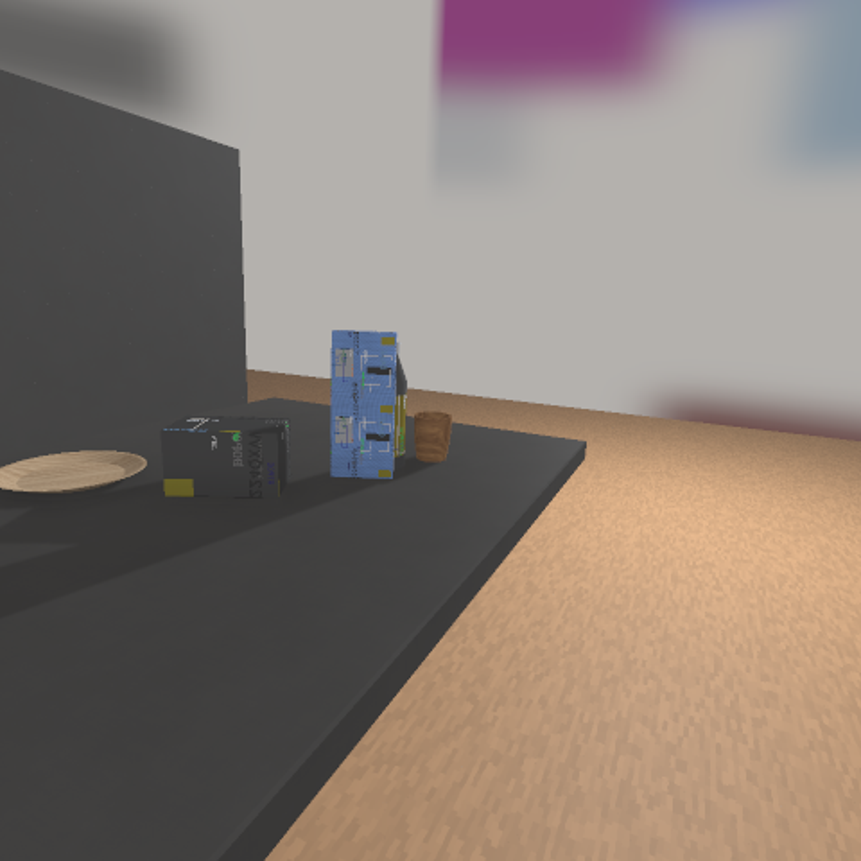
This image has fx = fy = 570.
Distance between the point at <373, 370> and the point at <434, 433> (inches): 5.1
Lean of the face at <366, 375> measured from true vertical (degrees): 0
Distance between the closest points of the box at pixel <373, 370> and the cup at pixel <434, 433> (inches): 2.4
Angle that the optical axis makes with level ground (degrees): 13
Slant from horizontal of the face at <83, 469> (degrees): 2
